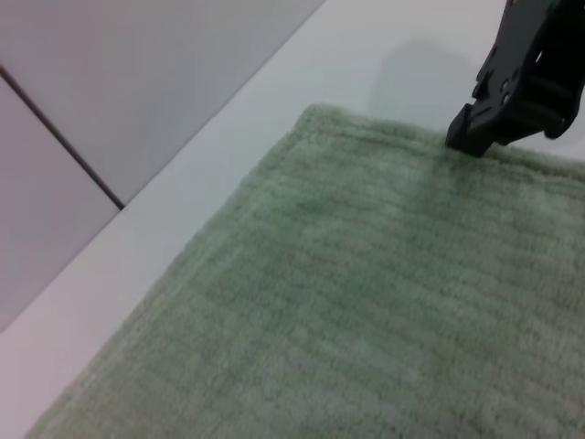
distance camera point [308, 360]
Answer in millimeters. Close to 244 mm.
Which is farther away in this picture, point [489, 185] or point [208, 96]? It would be point [208, 96].
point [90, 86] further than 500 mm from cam no
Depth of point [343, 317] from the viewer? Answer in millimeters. Around 252 mm.
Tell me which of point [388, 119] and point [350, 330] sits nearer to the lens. The closer one is point [350, 330].
